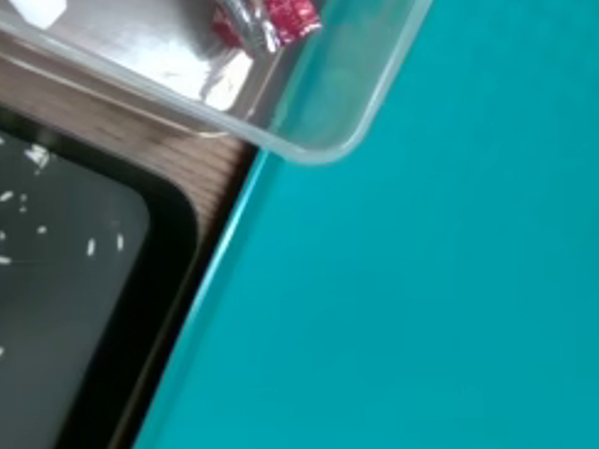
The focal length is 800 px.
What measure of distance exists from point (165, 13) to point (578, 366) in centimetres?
29.4

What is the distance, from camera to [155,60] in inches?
13.00

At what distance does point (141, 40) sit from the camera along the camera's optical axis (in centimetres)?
32.6

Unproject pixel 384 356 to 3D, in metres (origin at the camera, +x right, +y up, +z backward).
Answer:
(0.041, -0.066, -0.398)

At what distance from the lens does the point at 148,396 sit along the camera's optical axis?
0.343m

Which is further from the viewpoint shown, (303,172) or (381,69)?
(303,172)

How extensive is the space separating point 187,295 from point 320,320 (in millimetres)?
70

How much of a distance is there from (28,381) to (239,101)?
5.86 inches

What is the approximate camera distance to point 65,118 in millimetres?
321

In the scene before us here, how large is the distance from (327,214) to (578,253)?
15.2 cm

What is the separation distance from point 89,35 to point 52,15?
2.1cm

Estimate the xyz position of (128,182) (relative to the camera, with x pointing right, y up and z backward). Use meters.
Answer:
(-0.073, 0.018, -0.335)

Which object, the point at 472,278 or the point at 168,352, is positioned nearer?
the point at 168,352

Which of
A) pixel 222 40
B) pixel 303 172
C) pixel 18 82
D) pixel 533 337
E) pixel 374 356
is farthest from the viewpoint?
pixel 533 337

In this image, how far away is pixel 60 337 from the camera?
0.332m

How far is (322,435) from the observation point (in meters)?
0.390

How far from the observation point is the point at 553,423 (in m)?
0.449

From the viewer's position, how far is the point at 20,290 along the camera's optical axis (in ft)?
1.056

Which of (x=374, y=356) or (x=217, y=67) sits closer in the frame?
(x=217, y=67)

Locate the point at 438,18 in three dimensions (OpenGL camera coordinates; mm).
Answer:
(65, 98, -384)

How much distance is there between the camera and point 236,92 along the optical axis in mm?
343

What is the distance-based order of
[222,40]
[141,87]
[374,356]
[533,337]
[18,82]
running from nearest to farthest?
1. [141,87]
2. [18,82]
3. [222,40]
4. [374,356]
5. [533,337]

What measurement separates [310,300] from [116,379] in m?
0.097
